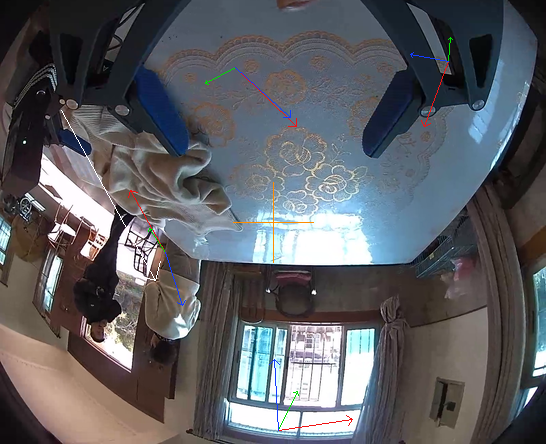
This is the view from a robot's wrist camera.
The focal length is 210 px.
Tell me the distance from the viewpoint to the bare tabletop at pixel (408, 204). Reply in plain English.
The bare tabletop at pixel (408, 204) sits 40.1 centimetres from the camera.

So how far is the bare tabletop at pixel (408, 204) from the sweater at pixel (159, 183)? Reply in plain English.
The real-world distance between the bare tabletop at pixel (408, 204) and the sweater at pixel (159, 183) is approximately 51.7 centimetres.

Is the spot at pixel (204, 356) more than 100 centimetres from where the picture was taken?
Yes

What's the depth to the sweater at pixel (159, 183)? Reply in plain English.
The camera sees the sweater at pixel (159, 183) at a depth of 34.1 centimetres.

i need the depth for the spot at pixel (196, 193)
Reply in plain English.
From the look of it, the spot at pixel (196, 193) is 37.2 centimetres from the camera.

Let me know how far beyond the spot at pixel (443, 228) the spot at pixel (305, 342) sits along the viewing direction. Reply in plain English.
How much farther the spot at pixel (305, 342) is than the spot at pixel (443, 228) from the camera: 175.4 centimetres.

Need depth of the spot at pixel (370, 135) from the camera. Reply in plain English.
The spot at pixel (370, 135) sits 9.1 centimetres from the camera.

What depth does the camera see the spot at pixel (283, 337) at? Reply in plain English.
From where the picture was taken, the spot at pixel (283, 337) is about 226.5 centimetres away.

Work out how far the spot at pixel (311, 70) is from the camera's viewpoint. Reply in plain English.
Along the camera's viewing axis, the spot at pixel (311, 70) is 21.0 centimetres out.

